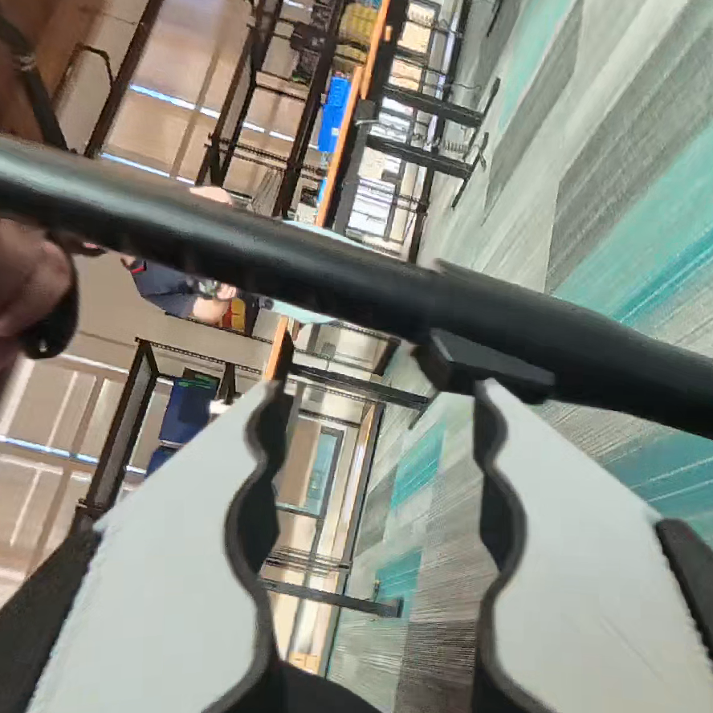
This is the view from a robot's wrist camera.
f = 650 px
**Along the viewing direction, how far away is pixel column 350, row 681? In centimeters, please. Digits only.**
314.6

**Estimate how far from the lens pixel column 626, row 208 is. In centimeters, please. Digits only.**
157.7

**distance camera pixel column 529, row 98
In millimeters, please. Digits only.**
2933

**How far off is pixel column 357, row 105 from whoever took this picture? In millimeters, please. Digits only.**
3431

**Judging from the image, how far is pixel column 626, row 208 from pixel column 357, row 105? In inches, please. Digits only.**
84.2

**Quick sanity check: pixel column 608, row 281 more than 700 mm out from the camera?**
Yep

